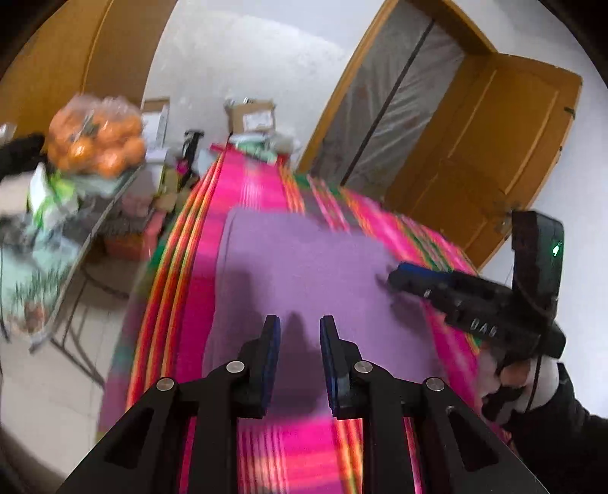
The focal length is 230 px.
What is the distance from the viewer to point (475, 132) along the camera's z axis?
3.122 ft

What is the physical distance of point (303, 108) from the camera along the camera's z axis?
3.318 ft

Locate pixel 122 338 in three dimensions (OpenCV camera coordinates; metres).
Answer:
(-0.129, 0.056, 0.125)

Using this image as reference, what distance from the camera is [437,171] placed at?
4.137 feet

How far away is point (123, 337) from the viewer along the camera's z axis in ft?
0.413

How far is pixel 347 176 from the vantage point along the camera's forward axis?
1640 millimetres

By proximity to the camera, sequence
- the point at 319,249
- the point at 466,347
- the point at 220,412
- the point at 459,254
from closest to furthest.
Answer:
the point at 220,412
the point at 319,249
the point at 466,347
the point at 459,254

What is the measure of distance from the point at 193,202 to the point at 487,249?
46.30 inches

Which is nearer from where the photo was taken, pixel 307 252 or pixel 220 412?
pixel 220 412

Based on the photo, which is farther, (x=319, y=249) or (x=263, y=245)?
(x=319, y=249)

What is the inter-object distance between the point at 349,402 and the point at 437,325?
0.946 feet

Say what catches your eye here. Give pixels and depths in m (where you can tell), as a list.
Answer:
- folded purple cloth [304,266]: 0.200 m
- cluttered side table [49,266]
- white glove [528,384]
- wooden door [494,151]

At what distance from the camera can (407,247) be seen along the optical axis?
1.426 feet

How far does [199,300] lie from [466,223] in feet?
4.189

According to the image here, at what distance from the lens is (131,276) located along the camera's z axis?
84.0cm

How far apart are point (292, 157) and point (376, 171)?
0.897 metres

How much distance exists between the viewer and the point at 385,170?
164.0 cm

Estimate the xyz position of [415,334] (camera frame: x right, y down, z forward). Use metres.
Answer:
(0.108, 0.070, 0.198)
